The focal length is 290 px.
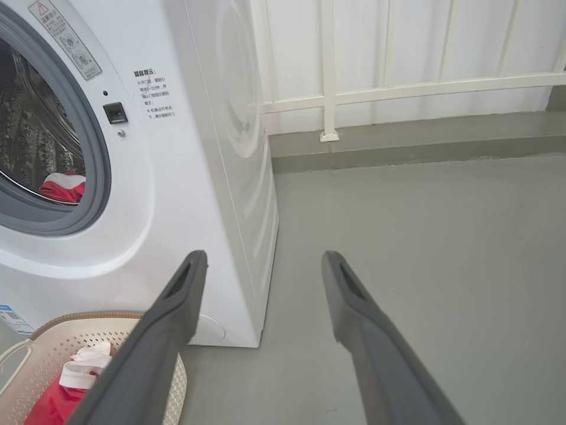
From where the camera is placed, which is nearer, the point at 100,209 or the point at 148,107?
the point at 148,107

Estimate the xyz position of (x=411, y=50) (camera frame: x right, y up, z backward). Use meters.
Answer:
(0.465, 0.588, -1.138)

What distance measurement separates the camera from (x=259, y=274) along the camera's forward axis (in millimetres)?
581

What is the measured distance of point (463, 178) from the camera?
1.03 meters

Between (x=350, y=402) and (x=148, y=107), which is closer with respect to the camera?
(x=148, y=107)

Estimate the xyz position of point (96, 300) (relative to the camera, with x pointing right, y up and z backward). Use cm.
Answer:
(-34.5, -16.2, -49.3)

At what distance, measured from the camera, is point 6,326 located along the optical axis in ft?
2.19

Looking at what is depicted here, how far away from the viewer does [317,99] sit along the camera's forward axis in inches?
48.17

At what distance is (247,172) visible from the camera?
0.51 metres

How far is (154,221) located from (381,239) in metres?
0.63

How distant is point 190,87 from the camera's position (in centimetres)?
29.7

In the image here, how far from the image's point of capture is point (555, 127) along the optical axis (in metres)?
1.12

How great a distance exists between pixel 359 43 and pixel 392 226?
72.5 cm

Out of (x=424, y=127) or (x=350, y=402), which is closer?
(x=350, y=402)

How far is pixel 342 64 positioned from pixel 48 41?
108.8 centimetres

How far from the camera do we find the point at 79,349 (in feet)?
1.72

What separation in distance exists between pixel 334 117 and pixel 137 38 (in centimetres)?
107.1
